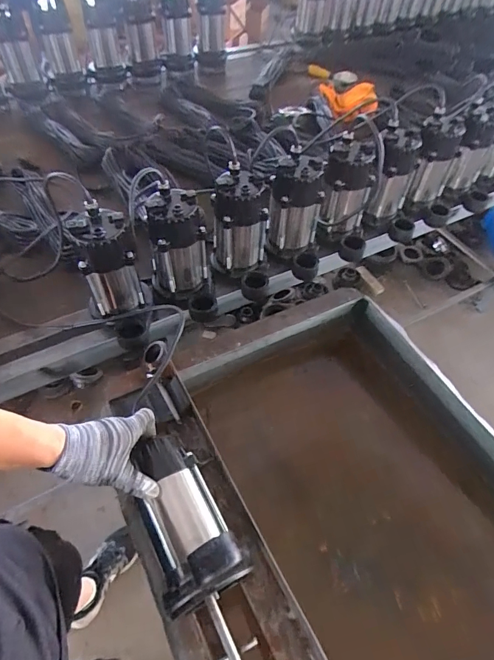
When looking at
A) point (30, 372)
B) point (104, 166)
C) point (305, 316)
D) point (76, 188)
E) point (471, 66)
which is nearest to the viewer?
point (30, 372)

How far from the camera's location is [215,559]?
39.0 cm

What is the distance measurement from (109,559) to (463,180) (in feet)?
4.520

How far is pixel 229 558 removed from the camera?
0.390 metres

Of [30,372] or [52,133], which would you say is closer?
[30,372]

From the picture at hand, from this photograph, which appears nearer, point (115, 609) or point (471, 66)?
point (115, 609)

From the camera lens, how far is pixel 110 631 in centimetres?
105.2

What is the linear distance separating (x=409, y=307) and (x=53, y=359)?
1.578 metres

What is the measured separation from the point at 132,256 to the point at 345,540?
629 millimetres

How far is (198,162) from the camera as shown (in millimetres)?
1031

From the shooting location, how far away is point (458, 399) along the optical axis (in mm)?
698

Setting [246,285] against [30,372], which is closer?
[30,372]

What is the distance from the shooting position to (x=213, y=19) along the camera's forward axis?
112.1 centimetres

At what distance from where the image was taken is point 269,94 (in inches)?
52.71

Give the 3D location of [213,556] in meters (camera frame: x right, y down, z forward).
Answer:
(-0.034, 0.227, 0.391)

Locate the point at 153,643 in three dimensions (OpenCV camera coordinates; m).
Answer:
(-0.254, 0.843, 1.040)

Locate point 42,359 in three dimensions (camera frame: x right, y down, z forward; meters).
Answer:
(-0.361, 0.053, 0.696)

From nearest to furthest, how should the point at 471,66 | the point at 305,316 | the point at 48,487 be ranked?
the point at 305,316 < the point at 48,487 < the point at 471,66

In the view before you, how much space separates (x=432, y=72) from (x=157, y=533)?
1.620m

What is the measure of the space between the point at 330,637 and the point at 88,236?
768mm

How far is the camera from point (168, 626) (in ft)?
1.581

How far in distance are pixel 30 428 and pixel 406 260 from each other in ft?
5.805

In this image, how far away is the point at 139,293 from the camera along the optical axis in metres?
0.724
